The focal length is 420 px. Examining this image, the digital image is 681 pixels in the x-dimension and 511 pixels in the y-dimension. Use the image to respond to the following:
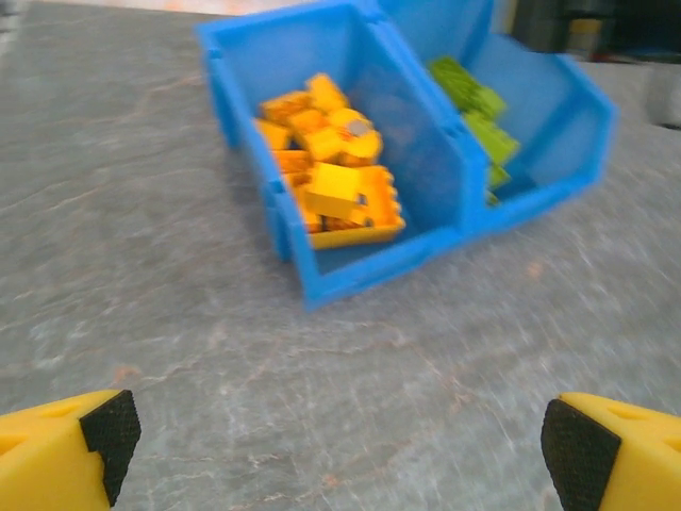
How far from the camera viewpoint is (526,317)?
15.29 inches

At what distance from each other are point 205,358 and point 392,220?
7.86 inches

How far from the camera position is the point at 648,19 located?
0.784 ft

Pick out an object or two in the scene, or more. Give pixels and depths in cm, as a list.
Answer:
- grey table (160, 266): 36.8 cm

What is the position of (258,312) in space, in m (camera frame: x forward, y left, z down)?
(0.362, 0.067, 0.048)

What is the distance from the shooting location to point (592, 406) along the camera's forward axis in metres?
0.081

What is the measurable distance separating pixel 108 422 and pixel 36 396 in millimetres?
304

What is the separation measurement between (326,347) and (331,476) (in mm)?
98

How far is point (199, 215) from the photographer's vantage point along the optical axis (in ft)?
1.291

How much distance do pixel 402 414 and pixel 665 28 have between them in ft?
1.008

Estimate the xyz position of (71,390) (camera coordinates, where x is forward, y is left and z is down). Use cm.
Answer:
(31.9, 20.3, 10.3)

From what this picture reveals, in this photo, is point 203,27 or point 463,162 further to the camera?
point 203,27

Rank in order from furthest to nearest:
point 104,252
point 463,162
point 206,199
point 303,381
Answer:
point 206,199
point 104,252
point 303,381
point 463,162

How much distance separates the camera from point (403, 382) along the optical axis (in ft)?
1.150

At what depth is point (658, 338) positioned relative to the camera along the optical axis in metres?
0.395

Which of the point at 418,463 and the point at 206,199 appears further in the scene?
the point at 206,199

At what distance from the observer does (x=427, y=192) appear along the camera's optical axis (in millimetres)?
373

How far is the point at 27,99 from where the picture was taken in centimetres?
42.7
